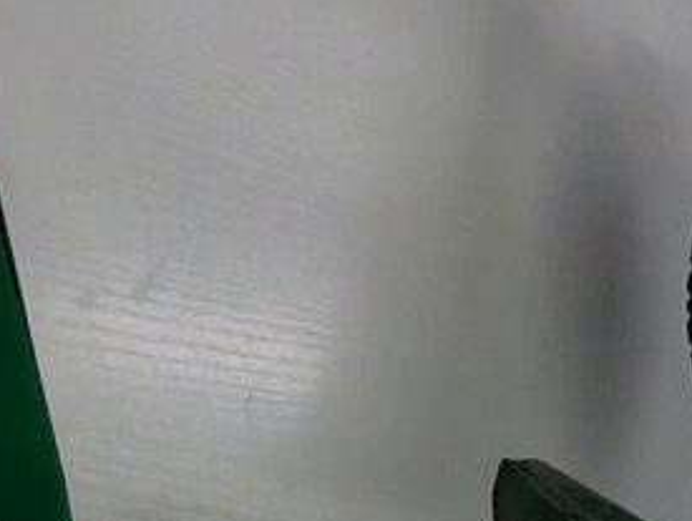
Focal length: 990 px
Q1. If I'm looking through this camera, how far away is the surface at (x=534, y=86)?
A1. 38.5 centimeters.

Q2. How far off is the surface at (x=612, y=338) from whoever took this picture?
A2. 39.8 centimeters.

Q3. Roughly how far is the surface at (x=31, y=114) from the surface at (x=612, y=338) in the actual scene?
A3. 23.9 centimeters.

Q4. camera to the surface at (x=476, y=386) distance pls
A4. 35.8 centimeters.

